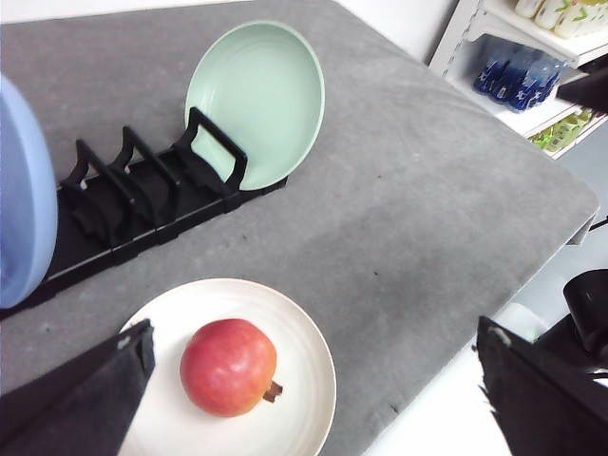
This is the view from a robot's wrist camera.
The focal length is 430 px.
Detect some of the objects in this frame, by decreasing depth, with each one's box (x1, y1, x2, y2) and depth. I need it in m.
white shelf: [466, 0, 608, 68], 1.401 m
light green plate: [185, 22, 325, 190], 0.551 m
black dish rack: [0, 107, 288, 320], 0.475 m
white plate: [120, 278, 336, 456], 0.363 m
red pomegranate: [180, 318, 282, 417], 0.340 m
blue plate: [0, 76, 58, 309], 0.302 m

